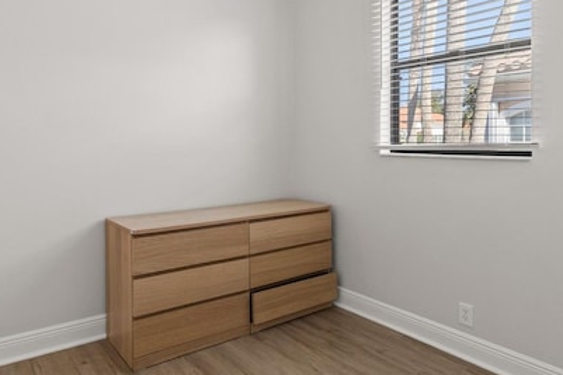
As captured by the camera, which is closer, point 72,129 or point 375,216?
point 72,129

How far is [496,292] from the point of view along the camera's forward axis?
2.35 m

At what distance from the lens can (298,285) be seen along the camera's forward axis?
9.17 ft

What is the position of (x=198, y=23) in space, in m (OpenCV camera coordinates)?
(-0.54, -1.07, 2.73)

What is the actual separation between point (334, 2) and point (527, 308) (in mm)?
2086

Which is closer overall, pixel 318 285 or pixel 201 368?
pixel 201 368

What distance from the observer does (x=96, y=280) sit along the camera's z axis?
7.97 ft

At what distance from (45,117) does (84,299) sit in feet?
3.36

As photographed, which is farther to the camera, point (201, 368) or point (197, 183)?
point (197, 183)

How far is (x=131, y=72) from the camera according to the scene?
2440 mm

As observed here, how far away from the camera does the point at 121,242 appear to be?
7.28 ft

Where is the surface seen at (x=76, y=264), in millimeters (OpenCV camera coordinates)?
(-1125, 421, 2340)

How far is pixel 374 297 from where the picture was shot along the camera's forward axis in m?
2.91

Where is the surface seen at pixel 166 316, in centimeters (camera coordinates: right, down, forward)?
(-59, 64, 223)

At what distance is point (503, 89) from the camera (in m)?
2.23

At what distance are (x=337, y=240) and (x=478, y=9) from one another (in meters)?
1.62

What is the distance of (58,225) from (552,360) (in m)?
2.43

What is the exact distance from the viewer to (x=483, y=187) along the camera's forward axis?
92.1 inches

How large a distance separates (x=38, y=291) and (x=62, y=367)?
0.40 meters

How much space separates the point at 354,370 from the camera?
228cm

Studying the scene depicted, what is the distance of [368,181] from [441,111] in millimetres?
617
